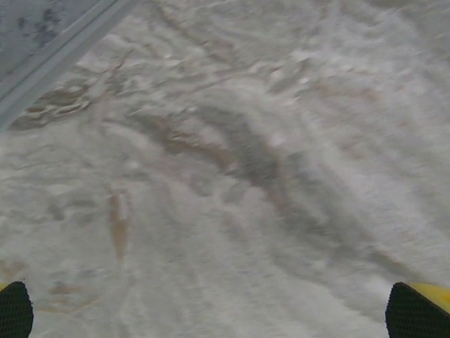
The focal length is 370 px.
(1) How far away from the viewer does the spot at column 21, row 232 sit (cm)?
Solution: ~23.2 cm
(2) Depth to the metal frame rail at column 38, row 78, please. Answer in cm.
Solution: ~30.8 cm
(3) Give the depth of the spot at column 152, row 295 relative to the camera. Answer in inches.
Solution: ~8.9 in
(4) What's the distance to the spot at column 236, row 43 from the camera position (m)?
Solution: ~0.357 m
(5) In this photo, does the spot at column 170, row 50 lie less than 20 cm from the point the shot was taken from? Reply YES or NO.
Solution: NO
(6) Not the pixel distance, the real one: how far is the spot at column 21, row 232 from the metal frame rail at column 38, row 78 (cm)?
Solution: ~14.4 cm
